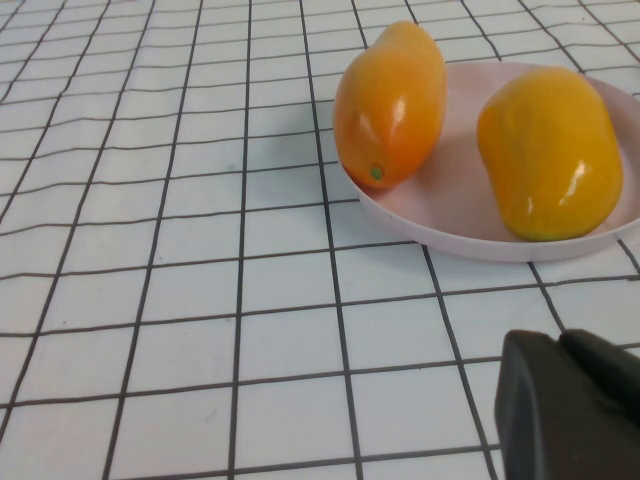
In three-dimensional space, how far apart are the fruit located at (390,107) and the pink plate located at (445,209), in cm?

about 6.6cm

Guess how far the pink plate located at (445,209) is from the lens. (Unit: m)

about 0.332m

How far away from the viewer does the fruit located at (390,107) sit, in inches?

about 12.0in

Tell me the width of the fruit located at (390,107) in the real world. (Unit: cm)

about 6.1cm

